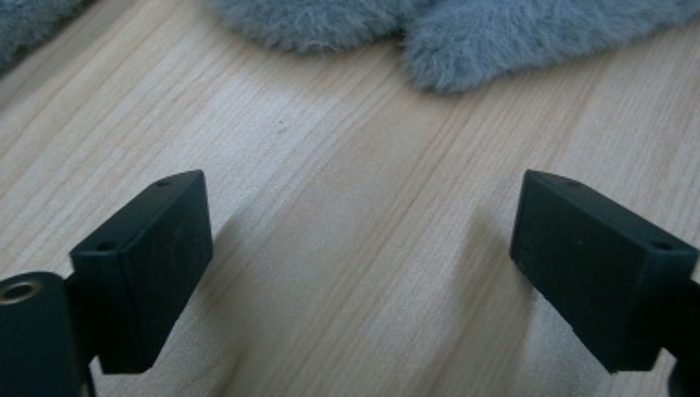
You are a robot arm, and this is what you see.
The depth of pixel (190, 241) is 8cm.
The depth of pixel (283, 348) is 9cm.
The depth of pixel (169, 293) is 7cm.
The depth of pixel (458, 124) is 12cm.
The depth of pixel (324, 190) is 11cm.
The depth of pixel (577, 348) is 10cm.
